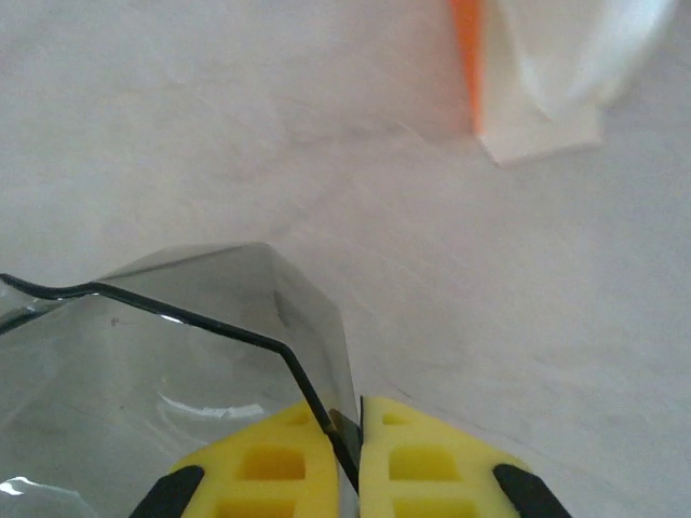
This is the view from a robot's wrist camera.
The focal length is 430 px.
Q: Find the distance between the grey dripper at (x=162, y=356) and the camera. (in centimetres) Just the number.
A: 21.3
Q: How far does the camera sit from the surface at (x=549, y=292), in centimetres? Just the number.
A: 18.9
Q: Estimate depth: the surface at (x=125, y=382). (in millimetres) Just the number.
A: 217
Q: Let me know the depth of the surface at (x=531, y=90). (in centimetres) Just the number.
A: 18.7
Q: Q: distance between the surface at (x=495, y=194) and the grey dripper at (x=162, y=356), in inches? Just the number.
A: 7.1
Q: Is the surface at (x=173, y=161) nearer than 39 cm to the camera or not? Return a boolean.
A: true
